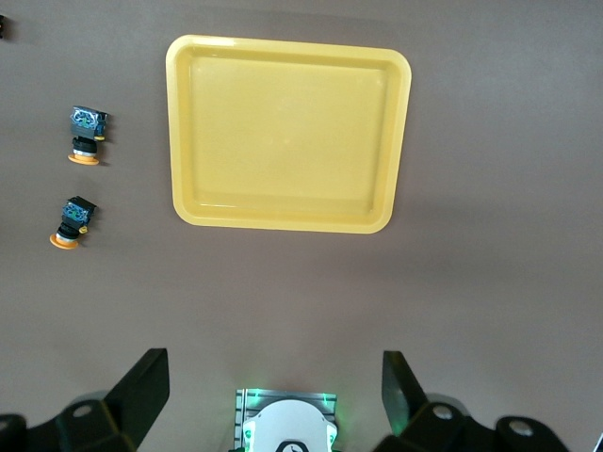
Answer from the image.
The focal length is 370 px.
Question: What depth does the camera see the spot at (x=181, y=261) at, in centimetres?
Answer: 61

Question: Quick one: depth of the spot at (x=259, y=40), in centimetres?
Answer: 48

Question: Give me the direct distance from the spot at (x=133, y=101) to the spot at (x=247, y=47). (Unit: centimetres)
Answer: 19

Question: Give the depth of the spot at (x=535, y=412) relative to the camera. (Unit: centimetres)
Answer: 74

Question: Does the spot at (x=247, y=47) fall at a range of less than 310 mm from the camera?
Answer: No.

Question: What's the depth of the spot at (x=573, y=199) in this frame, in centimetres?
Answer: 59

